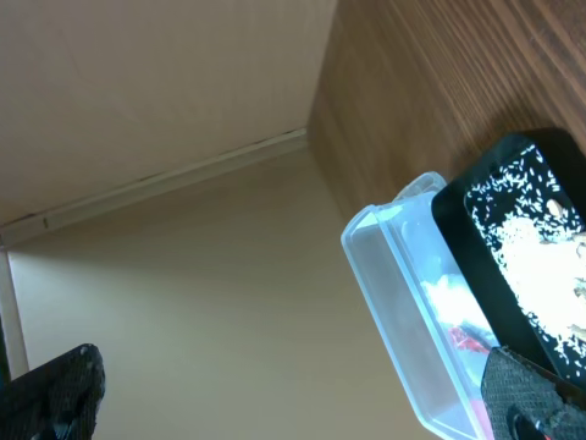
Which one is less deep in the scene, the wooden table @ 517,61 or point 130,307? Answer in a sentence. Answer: Checking the wooden table @ 517,61 against point 130,307, the one with less depth is the wooden table @ 517,61.
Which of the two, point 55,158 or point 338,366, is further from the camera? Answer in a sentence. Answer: Comparing point 55,158 with point 338,366, the object at greater depth is point 338,366.
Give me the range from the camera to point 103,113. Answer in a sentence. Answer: In camera coordinates, point 103,113 has a depth of 0.62 metres.
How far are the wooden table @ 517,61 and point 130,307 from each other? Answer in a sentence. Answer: As the crow flies, the wooden table @ 517,61 to point 130,307 is 0.79 metres.
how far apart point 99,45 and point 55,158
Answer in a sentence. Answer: A string stretched from point 99,45 to point 55,158 would measure 0.26 metres.
